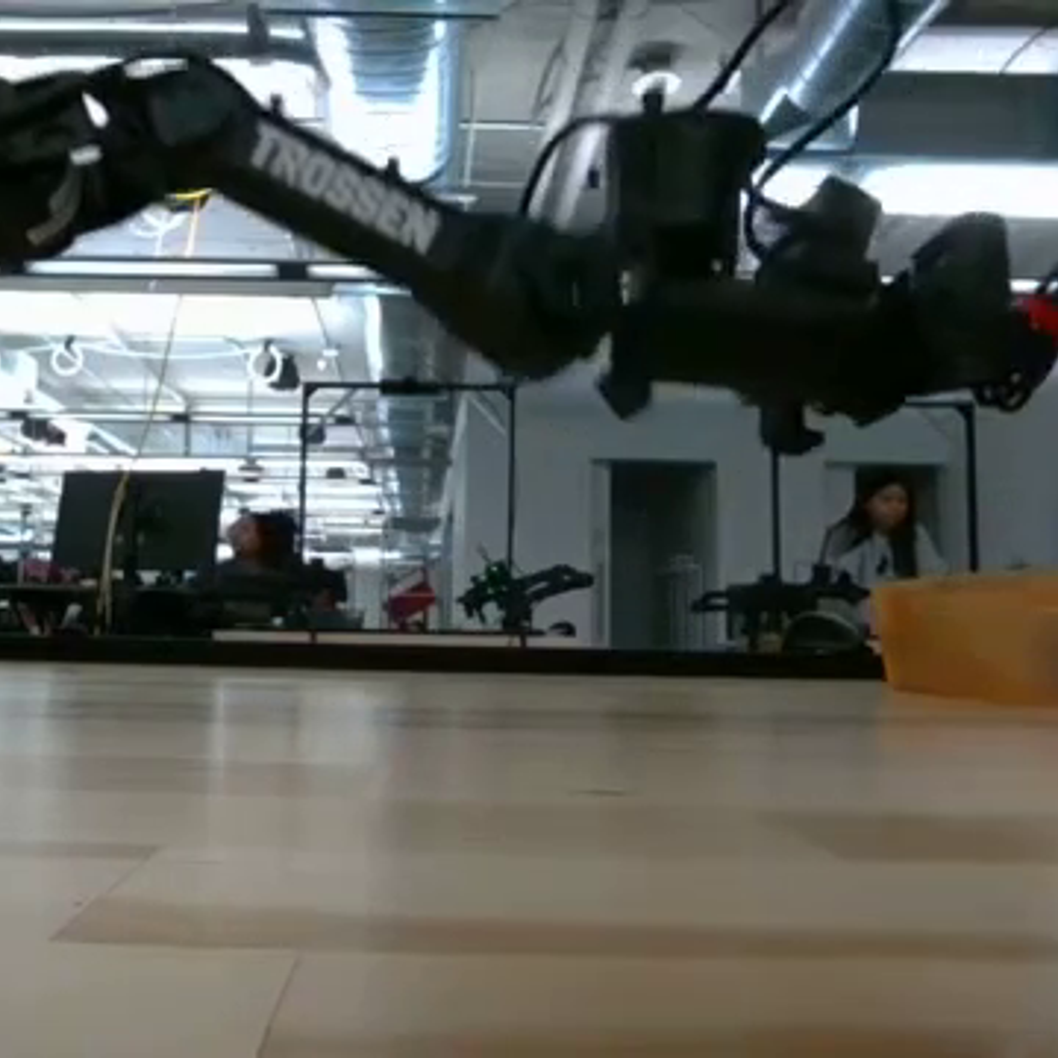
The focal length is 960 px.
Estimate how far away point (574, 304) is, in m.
0.425
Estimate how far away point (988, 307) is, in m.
0.388
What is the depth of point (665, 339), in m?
0.448
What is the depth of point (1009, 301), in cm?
38.9
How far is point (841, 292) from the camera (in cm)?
46.0
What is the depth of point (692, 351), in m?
0.451
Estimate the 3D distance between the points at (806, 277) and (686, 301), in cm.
7.0
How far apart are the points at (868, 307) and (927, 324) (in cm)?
4.6
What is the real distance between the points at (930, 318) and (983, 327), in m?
0.025
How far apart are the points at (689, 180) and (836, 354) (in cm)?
10.8
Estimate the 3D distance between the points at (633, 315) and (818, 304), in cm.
8.7
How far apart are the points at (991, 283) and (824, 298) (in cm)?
7.7
